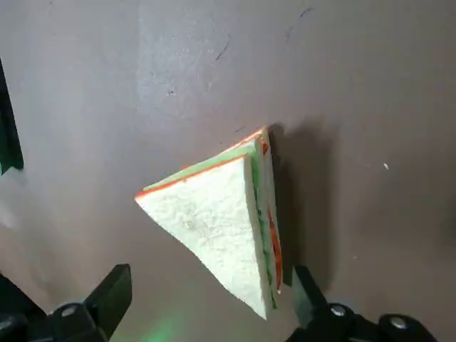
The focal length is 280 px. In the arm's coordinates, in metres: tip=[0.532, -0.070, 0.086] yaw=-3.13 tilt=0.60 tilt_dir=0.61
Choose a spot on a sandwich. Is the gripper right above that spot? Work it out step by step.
Sandwich: pixel (214, 221)
Spot straight below the gripper: (244, 231)
Offset right in the picture ≈ -0.023 m
Offset up in the picture ≈ 0.000 m
Picture right, in the arm's axes = (cos(yaw), sin(yaw)) = (cos(-3.13), sin(-3.13)) = (-1.000, -0.012)
Picture up, in the arm's axes = (-sin(yaw), cos(yaw)) = (0.012, -1.000)
Move = offset right · picture right + offset up · picture up = -0.023 · (-1.000, -0.012) + 0.000 · (0.012, -1.000) = (0.023, 0.000) m
Goal = tip + move = (0.532, -0.070) + (0.023, 0.000) = (0.555, -0.070) m
Distance to move = √(0.023² + 0.000²) = 0.023 m
Lined up (within 0.02 m)? 0.023 ≥ 0.02, so no
